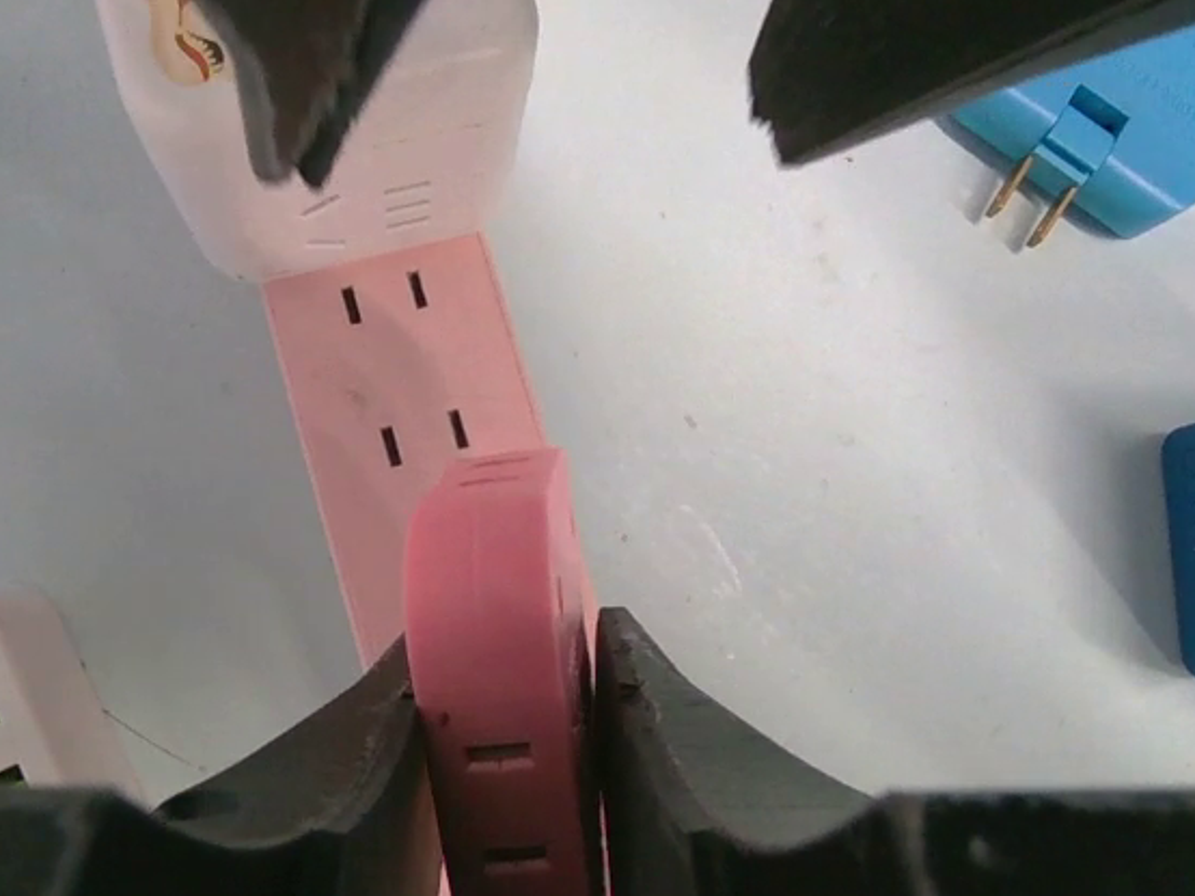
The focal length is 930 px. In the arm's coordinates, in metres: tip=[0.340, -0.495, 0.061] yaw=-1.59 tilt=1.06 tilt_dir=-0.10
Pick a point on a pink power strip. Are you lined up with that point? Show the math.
Pink power strip: at (410, 396)
Going straight down, the gripper lands at: (525, 633)
Gap right in the image ≈ -0.019 m
Gap up in the image ≈ 0.045 m
Image right, in the arm's axes = (cos(yaw), sin(yaw)) = (cos(-1.59), sin(-1.59)) = (-0.019, -1.000)
Image up, in the arm's axes = (-sin(yaw), cos(yaw)) = (1.000, -0.019)
Move = gap right × image right + gap up × image up = -0.019 × (-0.019, -1.000) + 0.045 × (1.000, -0.019) = (0.045, 0.018) m
New position = tip + move = (0.340, -0.495) + (0.045, 0.018) = (0.385, -0.477) m
Length of the move = √(0.045² + 0.018²) = 0.048 m
Lined up (within 0.02 m)? 0.048 ≥ 0.02, so no
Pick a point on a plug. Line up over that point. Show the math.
Plug: at (1116, 130)
Going straight down, the gripper lands at: (525, 633)
Gap right in the image ≈ 0.147 m
Gap up in the image ≈ 0.121 m
Image right, in the arm's axes = (cos(yaw), sin(yaw)) = (cos(-1.59), sin(-1.59)) = (-0.019, -1.000)
Image up, in the arm's axes = (-sin(yaw), cos(yaw)) = (1.000, -0.019)
Move = gap right × image right + gap up × image up = 0.147 × (-0.019, -1.000) + 0.121 × (1.000, -0.019) = (0.118, -0.149) m
New position = tip + move = (0.340, -0.495) + (0.118, -0.149) = (0.458, -0.644) m
Length of the move = √(0.118² + (-0.149)²) = 0.190 m
Lined up before moving (within 0.02 m)? 0.190 ≥ 0.02, so no
